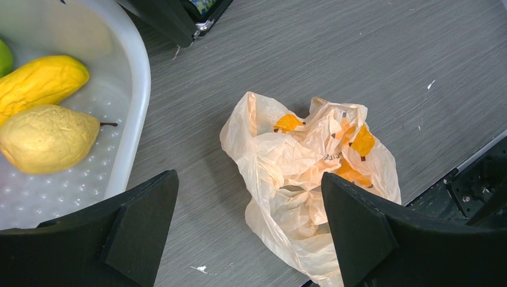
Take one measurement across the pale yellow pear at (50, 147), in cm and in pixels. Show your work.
True size ~ 7.1 cm
Endpoints: (50, 104), (50, 173)
Apparent size = 173 - 104 = 69 px
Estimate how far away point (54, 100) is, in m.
0.291
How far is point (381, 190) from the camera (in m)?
0.276
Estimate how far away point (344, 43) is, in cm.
43.2
